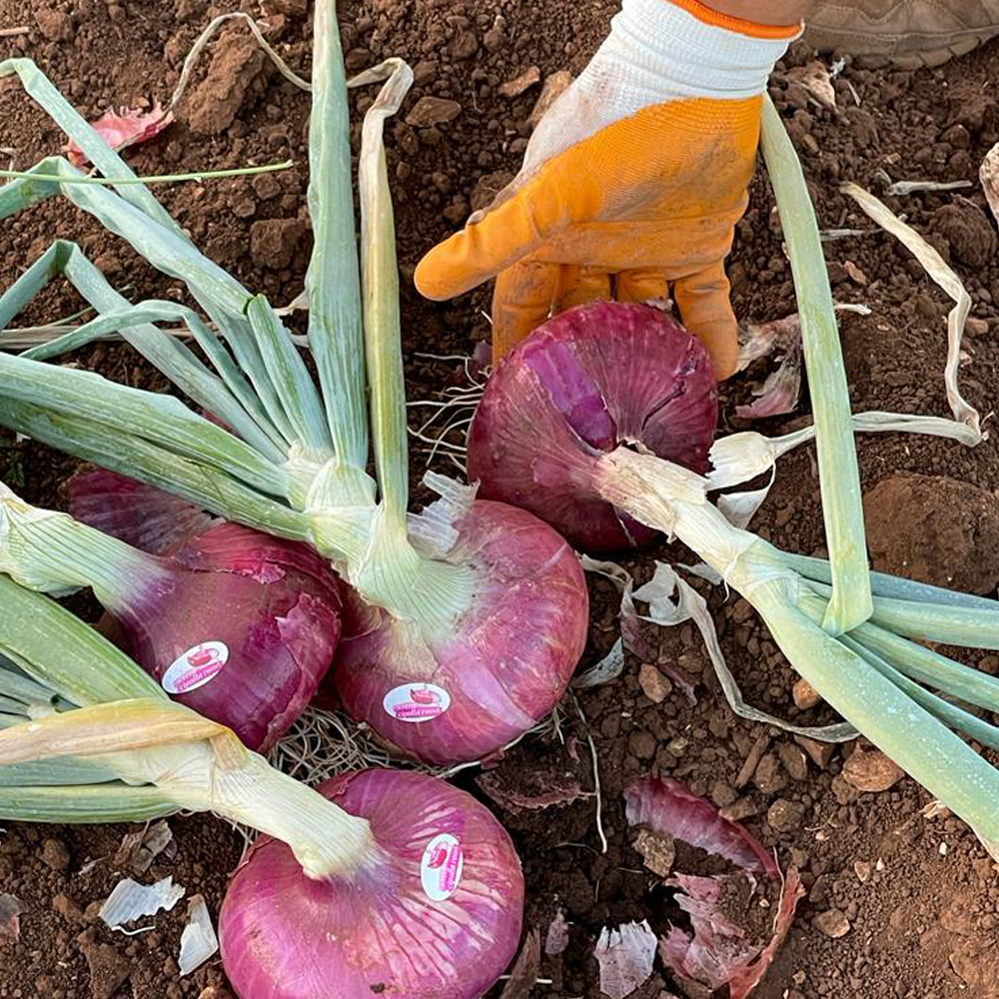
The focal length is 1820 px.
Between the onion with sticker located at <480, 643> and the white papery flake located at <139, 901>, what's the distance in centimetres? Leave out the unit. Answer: 16.5
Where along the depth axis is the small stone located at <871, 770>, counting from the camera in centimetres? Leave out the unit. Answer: 70.9
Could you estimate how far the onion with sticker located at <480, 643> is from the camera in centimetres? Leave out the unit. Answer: 67.7
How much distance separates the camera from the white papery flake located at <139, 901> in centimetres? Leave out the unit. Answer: 69.5
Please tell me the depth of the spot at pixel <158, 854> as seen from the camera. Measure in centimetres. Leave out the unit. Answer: 70.5
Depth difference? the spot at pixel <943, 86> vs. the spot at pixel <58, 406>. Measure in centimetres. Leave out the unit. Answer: 26.8
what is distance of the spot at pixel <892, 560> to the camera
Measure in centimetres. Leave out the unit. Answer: 73.0
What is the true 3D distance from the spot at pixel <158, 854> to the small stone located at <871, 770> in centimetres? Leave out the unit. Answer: 27.9
